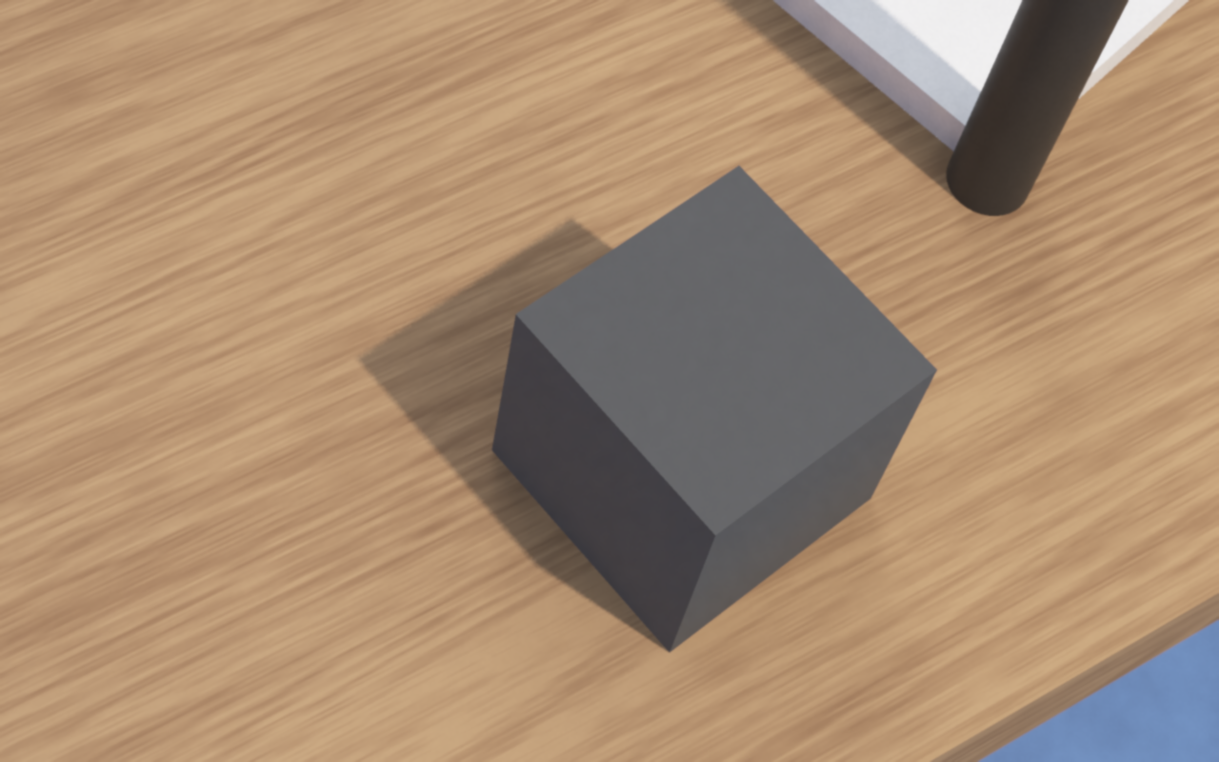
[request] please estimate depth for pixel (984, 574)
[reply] 15.3 in from the camera.
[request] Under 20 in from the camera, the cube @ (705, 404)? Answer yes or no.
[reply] yes
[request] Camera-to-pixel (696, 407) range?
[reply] I'd say 13.6 in.
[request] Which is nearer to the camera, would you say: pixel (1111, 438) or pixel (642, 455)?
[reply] The closer one is pixel (642, 455).
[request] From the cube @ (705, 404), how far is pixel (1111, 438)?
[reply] I get 3.7 in.
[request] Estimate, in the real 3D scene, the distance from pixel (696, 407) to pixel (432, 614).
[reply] Somewhere around 2.4 in.
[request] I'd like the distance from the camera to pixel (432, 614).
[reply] Estimated at 14.7 in.
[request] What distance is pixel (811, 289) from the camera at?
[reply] 14.1 in, roughly.
